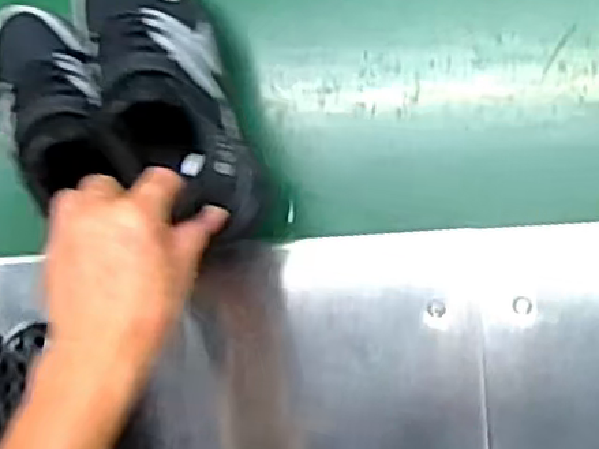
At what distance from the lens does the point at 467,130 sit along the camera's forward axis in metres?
0.635

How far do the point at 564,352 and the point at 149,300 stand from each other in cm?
29.9

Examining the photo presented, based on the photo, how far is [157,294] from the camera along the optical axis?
18.95 inches

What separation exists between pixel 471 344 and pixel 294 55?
0.862ft

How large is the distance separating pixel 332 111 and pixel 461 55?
0.108m

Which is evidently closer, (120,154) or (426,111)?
(120,154)

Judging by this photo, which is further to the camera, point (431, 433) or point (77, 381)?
point (431, 433)

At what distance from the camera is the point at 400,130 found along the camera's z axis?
644 mm

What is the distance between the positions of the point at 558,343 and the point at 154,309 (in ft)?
0.955

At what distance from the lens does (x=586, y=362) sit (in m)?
0.593

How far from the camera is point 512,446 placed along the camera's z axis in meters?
0.605

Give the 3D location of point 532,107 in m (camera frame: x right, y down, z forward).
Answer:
(0.175, -0.088, 0.629)

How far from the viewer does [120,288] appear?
0.473 meters

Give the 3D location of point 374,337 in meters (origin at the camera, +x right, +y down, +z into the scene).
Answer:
(0.056, 0.084, 0.627)

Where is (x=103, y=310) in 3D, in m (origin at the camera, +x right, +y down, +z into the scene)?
(-0.106, 0.047, 0.468)

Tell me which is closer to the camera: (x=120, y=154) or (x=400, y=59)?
(x=120, y=154)

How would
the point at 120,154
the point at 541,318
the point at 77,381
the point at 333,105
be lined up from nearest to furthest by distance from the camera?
the point at 77,381 < the point at 120,154 < the point at 541,318 < the point at 333,105

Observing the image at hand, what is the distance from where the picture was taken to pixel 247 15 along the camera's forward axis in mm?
680

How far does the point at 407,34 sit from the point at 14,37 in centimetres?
29.1

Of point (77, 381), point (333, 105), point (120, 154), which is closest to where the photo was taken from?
point (77, 381)

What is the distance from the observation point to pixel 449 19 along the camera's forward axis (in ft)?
2.124

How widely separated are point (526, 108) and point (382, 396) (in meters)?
0.240

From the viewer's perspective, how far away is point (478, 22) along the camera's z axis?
2.108 ft
